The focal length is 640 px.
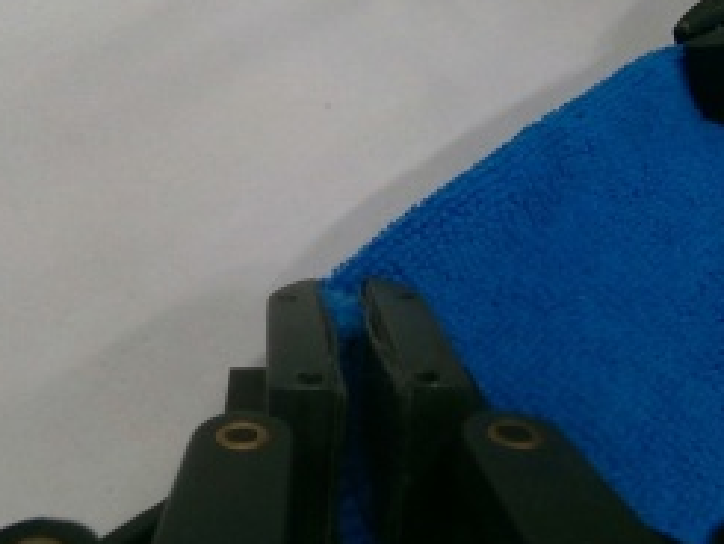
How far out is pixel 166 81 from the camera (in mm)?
135

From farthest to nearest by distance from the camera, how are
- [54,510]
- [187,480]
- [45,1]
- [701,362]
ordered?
1. [45,1]
2. [701,362]
3. [54,510]
4. [187,480]

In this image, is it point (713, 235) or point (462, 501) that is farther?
point (713, 235)

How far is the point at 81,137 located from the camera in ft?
0.402

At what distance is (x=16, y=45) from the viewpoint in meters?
0.128

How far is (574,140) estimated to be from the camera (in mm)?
128

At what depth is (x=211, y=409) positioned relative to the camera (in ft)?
0.347

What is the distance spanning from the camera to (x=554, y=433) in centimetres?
7.0

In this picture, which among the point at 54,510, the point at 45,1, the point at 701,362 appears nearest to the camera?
the point at 54,510

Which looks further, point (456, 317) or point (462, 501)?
point (456, 317)

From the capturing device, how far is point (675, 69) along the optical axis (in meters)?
0.151

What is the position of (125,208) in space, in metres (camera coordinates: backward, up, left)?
(-0.118, 0.012, 0.045)

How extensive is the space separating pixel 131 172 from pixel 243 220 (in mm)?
24

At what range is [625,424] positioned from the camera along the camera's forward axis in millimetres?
103

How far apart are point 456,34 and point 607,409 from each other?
0.338 feet

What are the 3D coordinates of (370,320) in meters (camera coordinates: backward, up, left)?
(-0.089, -0.007, -0.001)

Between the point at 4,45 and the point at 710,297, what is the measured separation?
0.145 m

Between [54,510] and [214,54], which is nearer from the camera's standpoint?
[54,510]

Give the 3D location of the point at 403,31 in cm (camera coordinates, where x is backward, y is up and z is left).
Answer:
(-16.2, 5.9, -0.9)

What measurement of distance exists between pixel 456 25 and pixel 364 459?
0.122 m

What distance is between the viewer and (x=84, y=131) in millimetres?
123

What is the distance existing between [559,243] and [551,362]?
23 millimetres
